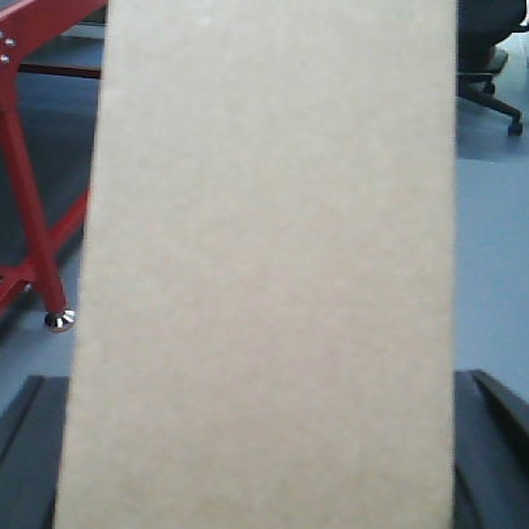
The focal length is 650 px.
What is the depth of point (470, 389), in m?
0.115
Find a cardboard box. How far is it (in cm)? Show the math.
Position in the image: (273, 276)
Opposite edges: (82, 259), (453, 262)
Apparent size = √((453 - 82)² + (262 - 259)²) = 371 px
Physical size ≈ 5.0 cm
Depth = focal length · physical size / apparent size = 650 · 5.0 / 371 = 8.8 cm
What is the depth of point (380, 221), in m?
0.090
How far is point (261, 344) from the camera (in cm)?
8.8
